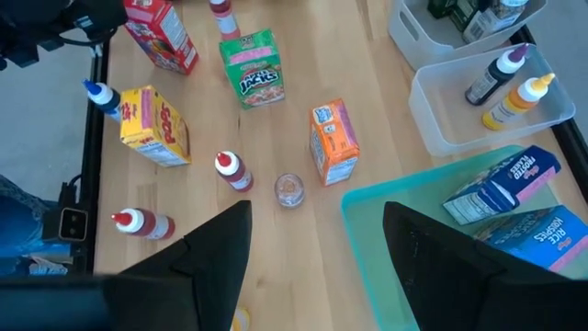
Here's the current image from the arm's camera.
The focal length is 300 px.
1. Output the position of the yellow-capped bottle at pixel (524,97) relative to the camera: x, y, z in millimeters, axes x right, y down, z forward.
298, -86, 381
